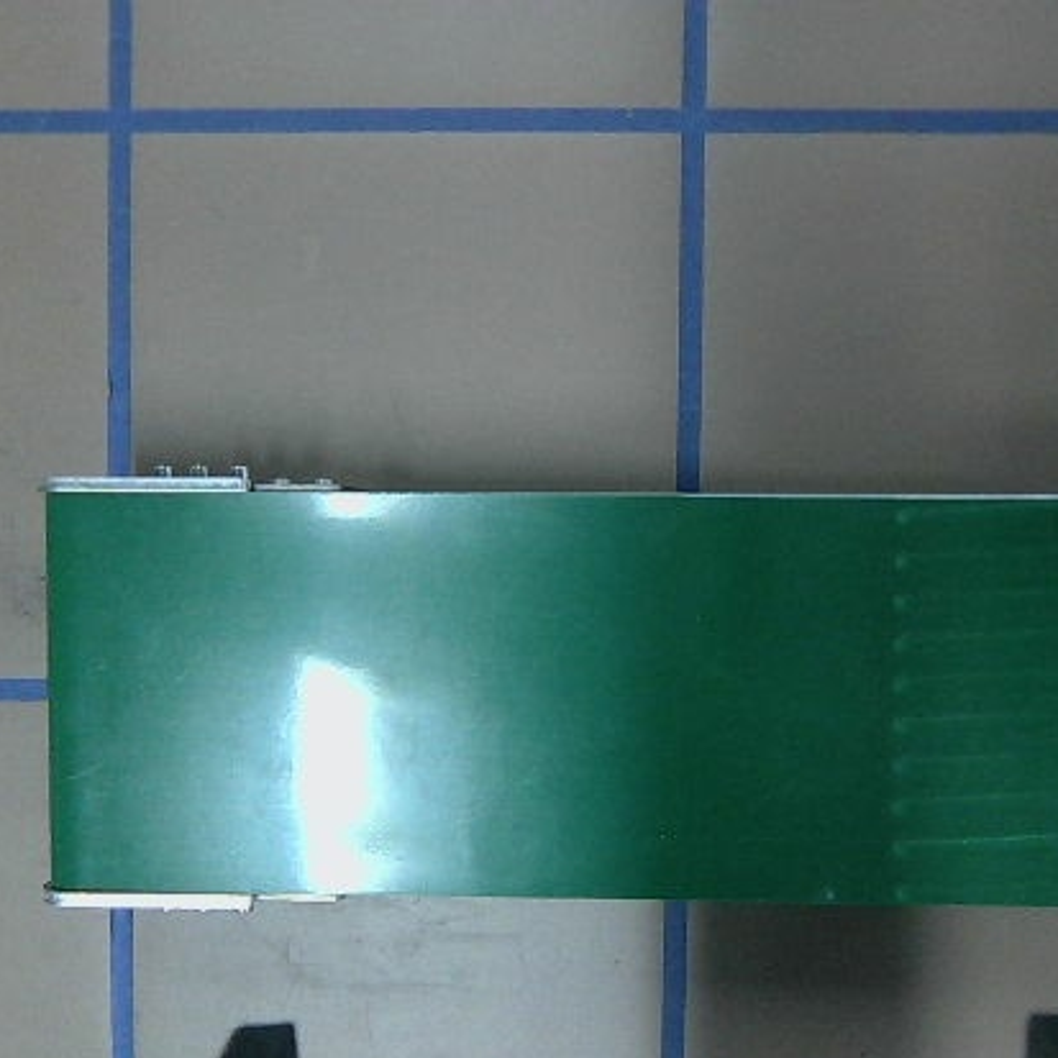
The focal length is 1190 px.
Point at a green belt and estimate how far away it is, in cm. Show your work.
Position in the image: (749, 698)
Edges: (708, 898), (711, 498)
Apparent size = sqrt((711 - 708)**2 + (898 - 498)**2) = 400 px
Physical size ~ 14.6 cm
Depth = focal length * physical size / apparent size = 1190 * 14.6 / 400 = 43.4 cm
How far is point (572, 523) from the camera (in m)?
0.430
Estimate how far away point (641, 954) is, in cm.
51.0
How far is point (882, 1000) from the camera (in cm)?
50.7
